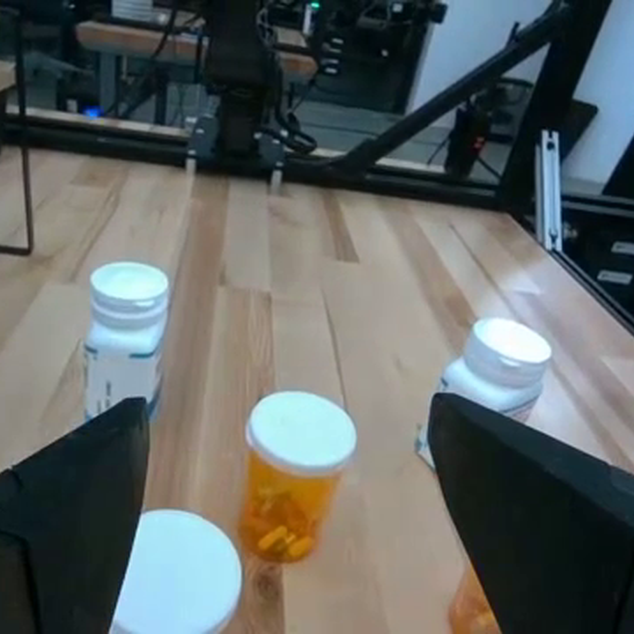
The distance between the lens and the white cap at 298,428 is 23.1 cm.
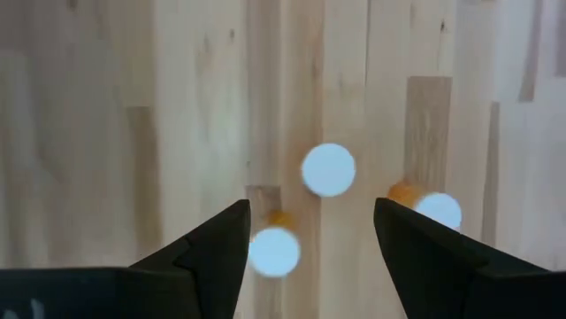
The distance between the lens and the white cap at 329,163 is 23.6 cm.
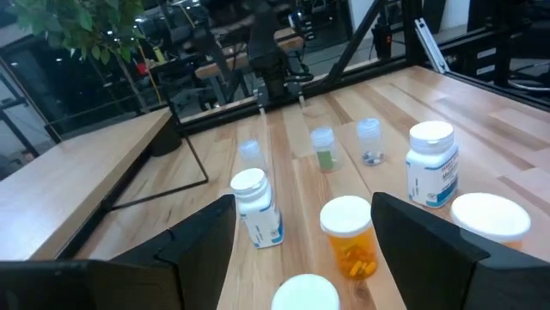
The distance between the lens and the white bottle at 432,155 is 26.9 cm.
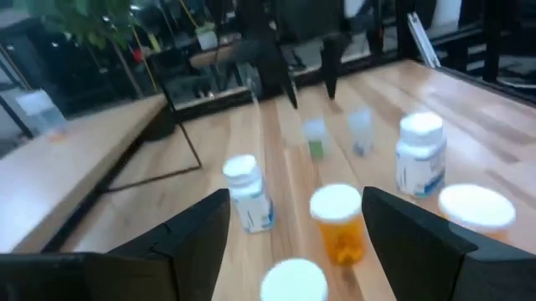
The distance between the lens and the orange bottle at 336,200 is 23.5 cm.
